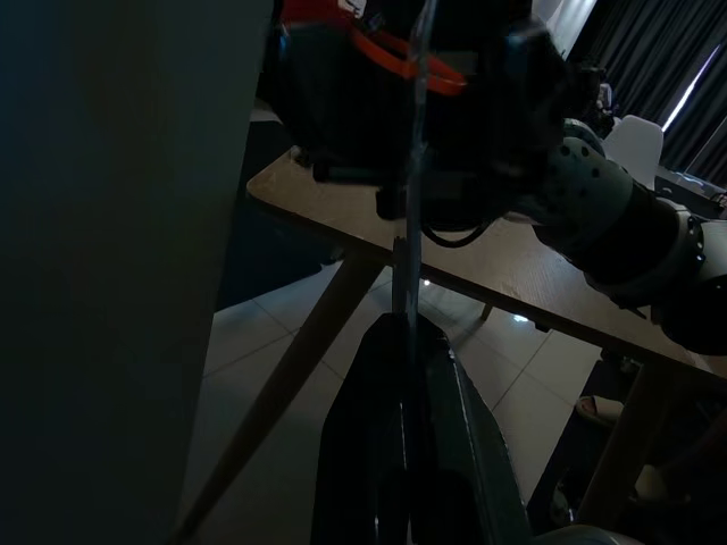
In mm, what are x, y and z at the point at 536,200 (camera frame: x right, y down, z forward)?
(93, -41, 241)

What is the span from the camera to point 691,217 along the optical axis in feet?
0.871

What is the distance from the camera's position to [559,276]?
18.24 inches

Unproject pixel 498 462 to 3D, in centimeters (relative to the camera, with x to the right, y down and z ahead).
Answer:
(2.0, 2.8, 6.7)

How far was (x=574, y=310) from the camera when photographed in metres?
0.432

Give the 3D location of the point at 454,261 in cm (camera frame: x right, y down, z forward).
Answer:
(8.8, -1.4, 43.3)

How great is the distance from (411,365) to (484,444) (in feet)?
0.061

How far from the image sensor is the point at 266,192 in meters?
0.411

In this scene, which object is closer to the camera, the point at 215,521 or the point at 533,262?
the point at 533,262

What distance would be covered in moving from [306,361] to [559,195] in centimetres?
42.6

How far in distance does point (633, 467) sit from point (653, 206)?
459mm

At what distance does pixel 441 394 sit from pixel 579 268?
24.3cm

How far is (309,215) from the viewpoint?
41.0 cm

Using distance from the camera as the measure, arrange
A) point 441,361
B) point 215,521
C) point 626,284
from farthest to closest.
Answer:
point 215,521
point 626,284
point 441,361

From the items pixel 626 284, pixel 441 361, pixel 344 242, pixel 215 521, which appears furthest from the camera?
pixel 215 521

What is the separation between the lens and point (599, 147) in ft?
0.823

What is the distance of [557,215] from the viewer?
25.0 centimetres

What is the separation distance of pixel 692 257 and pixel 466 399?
256 millimetres

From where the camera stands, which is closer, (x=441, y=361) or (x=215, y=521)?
(x=441, y=361)

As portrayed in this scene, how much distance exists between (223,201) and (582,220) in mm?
291

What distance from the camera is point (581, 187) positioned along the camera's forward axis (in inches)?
9.56

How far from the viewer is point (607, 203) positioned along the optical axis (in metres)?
0.249

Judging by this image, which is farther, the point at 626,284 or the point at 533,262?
the point at 533,262
